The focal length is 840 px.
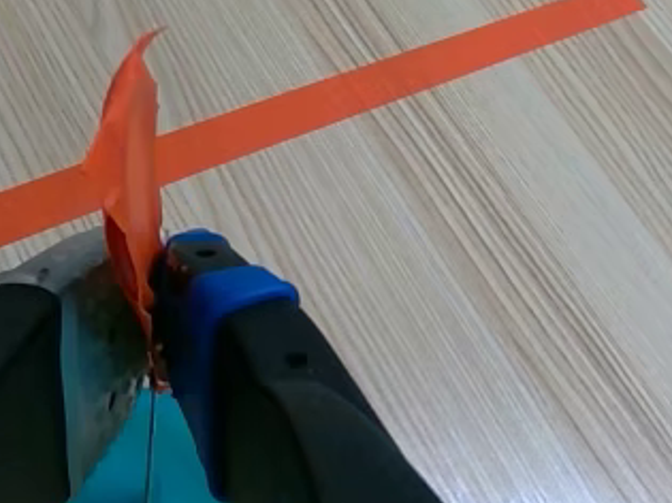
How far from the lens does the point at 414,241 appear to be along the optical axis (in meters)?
0.327

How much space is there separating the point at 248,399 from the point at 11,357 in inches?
1.04

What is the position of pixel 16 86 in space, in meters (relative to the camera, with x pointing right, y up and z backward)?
(-0.121, 0.063, -0.303)

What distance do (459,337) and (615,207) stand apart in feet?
0.327

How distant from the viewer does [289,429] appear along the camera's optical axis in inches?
3.12

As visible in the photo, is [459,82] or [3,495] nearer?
[3,495]

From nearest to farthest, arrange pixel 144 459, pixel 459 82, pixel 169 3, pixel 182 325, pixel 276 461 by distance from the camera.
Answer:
pixel 276 461, pixel 182 325, pixel 144 459, pixel 169 3, pixel 459 82

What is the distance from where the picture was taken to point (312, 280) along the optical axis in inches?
12.06

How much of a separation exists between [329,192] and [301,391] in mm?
243

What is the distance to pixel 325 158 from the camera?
0.331m

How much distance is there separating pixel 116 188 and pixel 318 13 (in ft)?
0.886

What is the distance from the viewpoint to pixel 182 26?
1.109ft

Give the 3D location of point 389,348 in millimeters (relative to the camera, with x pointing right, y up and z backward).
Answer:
(18, -35, -304)

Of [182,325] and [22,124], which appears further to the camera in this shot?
[22,124]

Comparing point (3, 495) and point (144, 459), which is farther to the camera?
point (144, 459)

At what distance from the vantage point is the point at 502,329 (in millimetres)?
322

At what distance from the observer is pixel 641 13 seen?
0.422 m

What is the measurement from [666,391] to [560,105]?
0.425ft

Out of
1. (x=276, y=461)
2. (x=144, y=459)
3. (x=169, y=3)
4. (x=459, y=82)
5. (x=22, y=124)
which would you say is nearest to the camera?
(x=276, y=461)

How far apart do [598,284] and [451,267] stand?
62 millimetres

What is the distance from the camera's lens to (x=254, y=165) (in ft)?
1.049

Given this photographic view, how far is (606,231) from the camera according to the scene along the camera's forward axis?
0.357m

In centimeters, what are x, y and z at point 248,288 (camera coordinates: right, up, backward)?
(-1.1, -0.5, -10.6)
